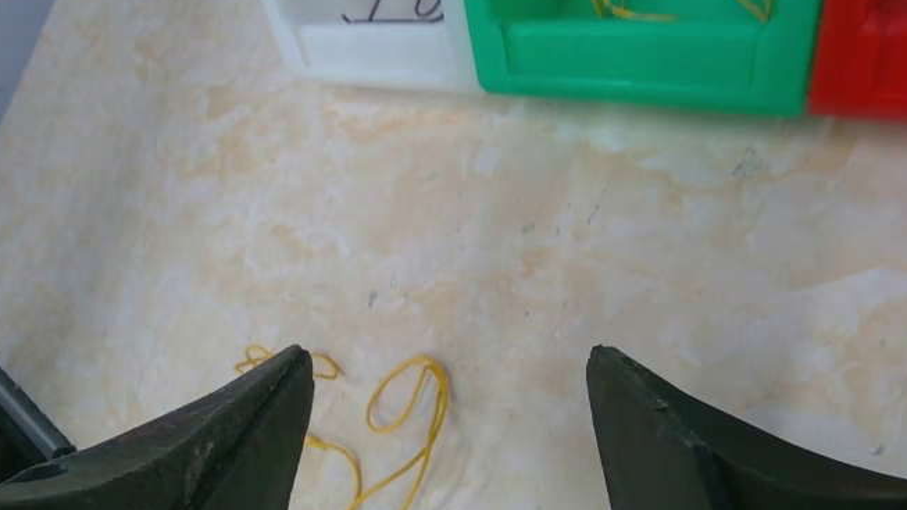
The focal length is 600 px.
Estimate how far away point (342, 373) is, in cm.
28.7
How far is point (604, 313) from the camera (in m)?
0.230
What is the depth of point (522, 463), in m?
0.232
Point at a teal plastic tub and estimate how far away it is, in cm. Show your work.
Pixel: (716, 60)
Endpoints: (468, 25), (816, 25)
Apparent size = 816 - 468 = 348 px
Physical size ≈ 11.9 cm
Depth = focal length × physical size / apparent size = 600 × 11.9 / 348 = 20.5 cm
